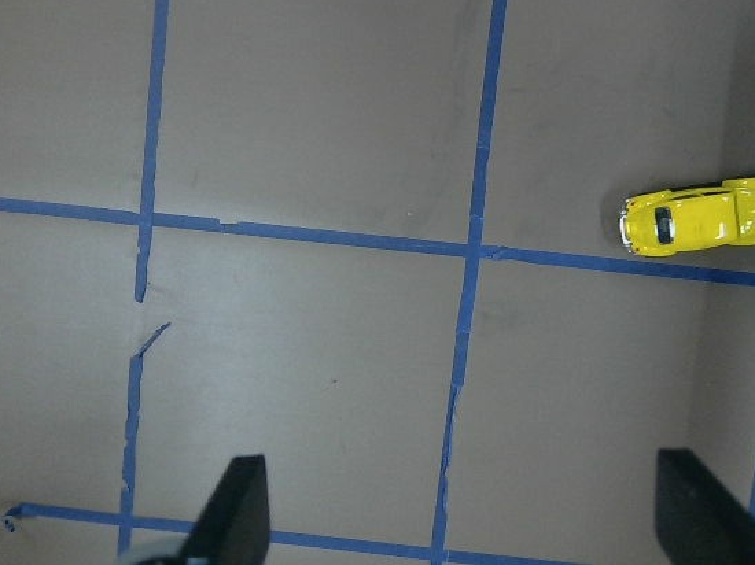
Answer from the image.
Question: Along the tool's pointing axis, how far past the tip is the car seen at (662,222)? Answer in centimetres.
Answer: Only counting the approach direction, the car seen at (662,222) is forward of the fingertip plane by 28.8 cm.

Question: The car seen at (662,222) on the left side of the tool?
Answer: no

